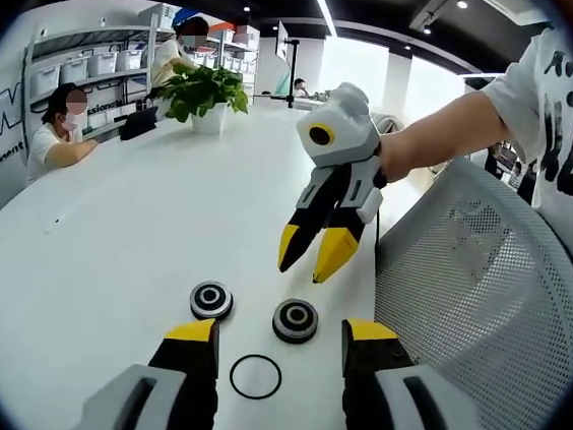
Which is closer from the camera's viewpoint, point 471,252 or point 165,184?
point 471,252

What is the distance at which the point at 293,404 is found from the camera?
0.411 ft

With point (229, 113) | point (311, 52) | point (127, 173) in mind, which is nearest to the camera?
point (127, 173)

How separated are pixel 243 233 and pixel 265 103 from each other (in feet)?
6.155

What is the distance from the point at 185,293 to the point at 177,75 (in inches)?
31.93

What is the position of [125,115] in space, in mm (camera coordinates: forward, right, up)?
(1707, -1787, 1130)

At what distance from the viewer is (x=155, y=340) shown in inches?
6.10

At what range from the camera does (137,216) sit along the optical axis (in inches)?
12.20

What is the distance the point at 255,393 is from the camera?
0.131m

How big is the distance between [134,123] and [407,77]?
216.78 inches

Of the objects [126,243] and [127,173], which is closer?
[126,243]

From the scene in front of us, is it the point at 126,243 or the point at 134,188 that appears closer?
the point at 126,243

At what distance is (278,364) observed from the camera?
156 millimetres

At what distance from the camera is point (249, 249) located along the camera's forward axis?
10.79 inches

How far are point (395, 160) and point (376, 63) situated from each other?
17.780 ft

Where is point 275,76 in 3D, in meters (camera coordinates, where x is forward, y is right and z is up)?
(4.518, -0.275, 3.403)

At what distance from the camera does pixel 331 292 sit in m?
0.230

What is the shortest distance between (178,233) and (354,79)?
17.583 feet

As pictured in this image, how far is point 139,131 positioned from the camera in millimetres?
801

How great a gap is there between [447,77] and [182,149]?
585.4 centimetres

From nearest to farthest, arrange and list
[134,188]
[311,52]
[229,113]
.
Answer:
[134,188]
[229,113]
[311,52]

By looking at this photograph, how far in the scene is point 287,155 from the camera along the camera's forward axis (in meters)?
0.595

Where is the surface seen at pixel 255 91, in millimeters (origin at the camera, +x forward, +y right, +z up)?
(4726, -780, 3075)
